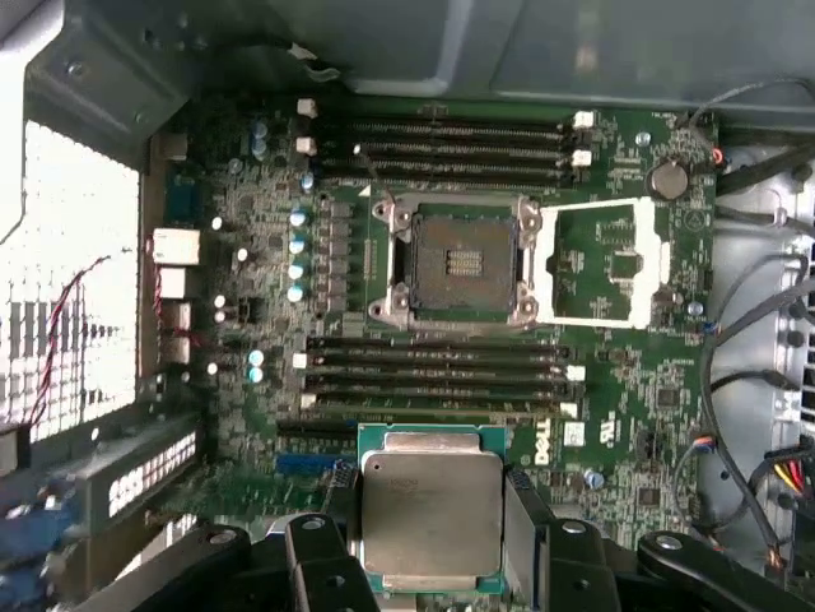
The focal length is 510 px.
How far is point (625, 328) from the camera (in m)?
0.289
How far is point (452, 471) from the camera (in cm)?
15.0
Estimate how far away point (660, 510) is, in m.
0.292
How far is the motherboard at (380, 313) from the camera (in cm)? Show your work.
Physical span ~ 28.6 cm
Endpoints: (201, 302), (703, 333)
Span in the image = sqrt((703 - 201)**2 + (333 - 302)**2) = 503 px
Depth = focal length * physical span / span in the image = 510 * 28.6 / 503 = 29.0 cm
